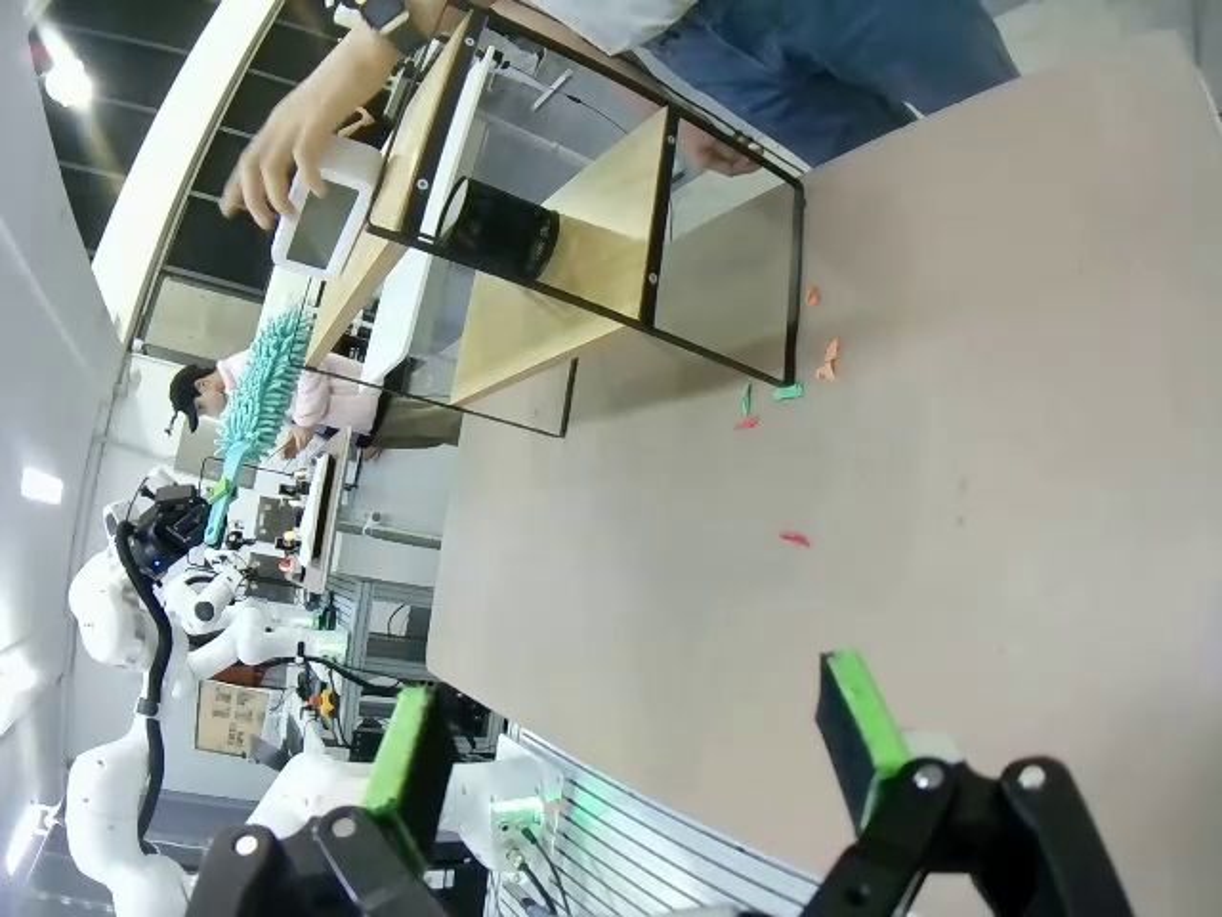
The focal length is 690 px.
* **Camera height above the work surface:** 0.41 meters
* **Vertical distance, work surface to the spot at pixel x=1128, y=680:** 0.00 meters
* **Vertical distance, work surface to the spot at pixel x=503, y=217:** 0.22 meters
